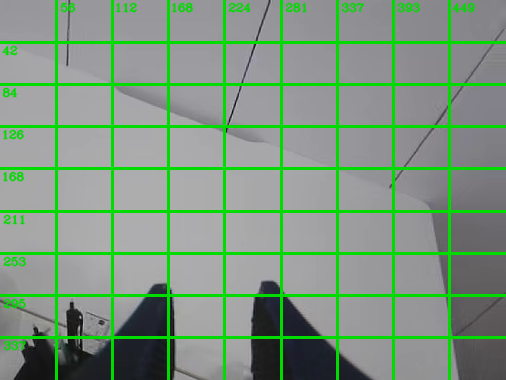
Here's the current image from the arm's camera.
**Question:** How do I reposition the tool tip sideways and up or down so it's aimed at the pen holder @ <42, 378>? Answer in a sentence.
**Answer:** You'd go 16.9 cm to the left and 28.1 cm down.

